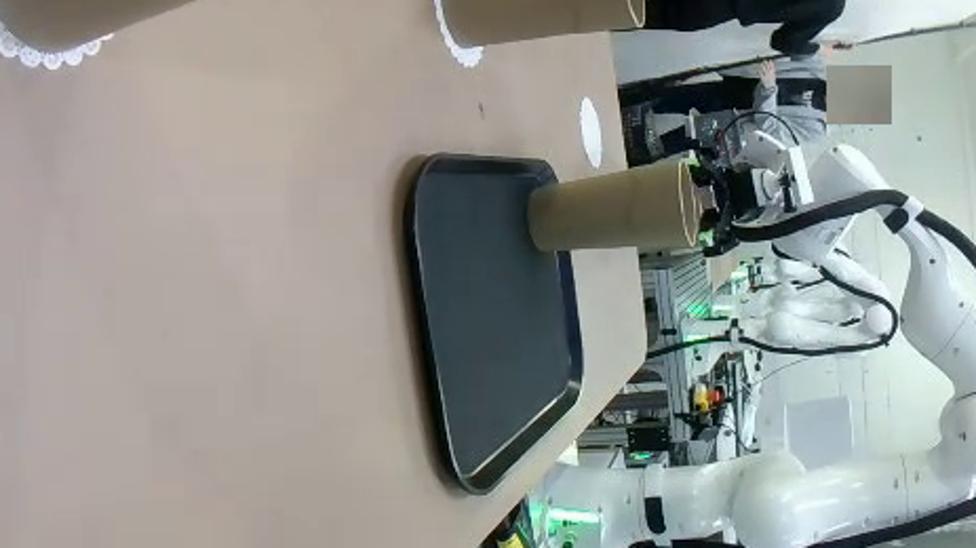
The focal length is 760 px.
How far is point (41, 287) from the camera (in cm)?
23.9
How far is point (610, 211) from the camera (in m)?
0.717
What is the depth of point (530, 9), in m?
0.591
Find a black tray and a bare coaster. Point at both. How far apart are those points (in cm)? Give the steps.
Black tray: pixel (494, 336), depth ≈ 64.8 cm
Bare coaster: pixel (589, 129), depth ≈ 98.8 cm
Offset in the image plane ≈ 28.0 cm
Depth offset = 98.8 − 64.8 = 34.0 cm
Distance = √(offset in the image plane² + depth offset²) = √(28.0² + 34.0²) = 44.0 cm
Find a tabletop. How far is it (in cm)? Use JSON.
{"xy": [167, 336], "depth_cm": 30.5}
